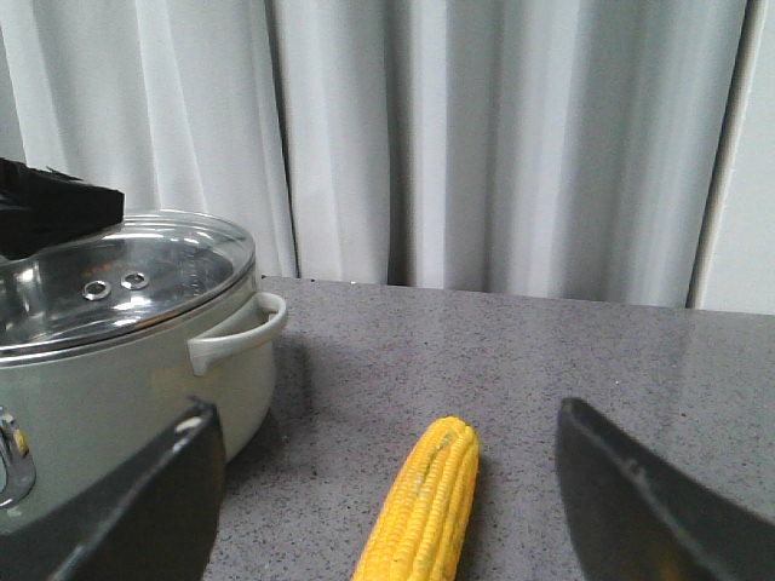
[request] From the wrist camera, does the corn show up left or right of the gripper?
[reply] Right.
